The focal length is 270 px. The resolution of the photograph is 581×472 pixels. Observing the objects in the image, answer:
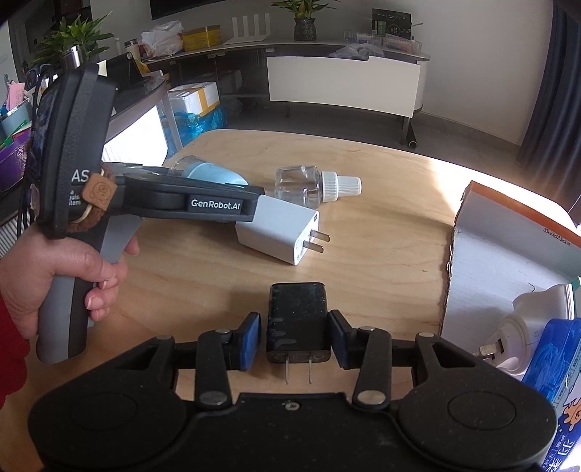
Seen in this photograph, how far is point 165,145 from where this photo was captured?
2.064 feet

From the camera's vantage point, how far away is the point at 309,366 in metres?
0.15

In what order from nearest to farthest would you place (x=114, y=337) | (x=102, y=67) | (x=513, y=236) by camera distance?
(x=114, y=337) < (x=513, y=236) < (x=102, y=67)

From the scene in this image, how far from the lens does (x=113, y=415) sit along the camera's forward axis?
0.139 ft

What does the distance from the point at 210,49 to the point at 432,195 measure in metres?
1.28

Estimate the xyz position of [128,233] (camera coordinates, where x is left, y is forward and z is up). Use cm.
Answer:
(10.5, 15.1, 1.4)

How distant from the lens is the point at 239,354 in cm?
9.2

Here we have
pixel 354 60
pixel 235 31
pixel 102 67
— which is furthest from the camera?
pixel 235 31

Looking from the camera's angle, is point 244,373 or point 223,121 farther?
point 223,121

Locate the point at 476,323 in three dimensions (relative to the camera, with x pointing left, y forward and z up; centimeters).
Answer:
(-12.8, 15.3, -4.7)

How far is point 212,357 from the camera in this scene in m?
0.07

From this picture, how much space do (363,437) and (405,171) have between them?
291 millimetres

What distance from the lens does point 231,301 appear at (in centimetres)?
18.0

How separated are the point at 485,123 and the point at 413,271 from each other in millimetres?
1500

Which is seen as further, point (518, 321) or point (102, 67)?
point (102, 67)

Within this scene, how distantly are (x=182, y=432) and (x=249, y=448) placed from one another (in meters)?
0.01

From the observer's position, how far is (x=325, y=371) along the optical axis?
14.7 cm

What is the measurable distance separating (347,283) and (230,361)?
0.377ft

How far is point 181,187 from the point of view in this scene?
0.439 ft

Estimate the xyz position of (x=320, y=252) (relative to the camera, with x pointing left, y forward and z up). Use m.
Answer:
(-0.020, 0.196, 0.002)

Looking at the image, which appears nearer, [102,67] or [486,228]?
[486,228]

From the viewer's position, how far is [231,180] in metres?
0.19

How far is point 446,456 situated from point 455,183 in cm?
30.6
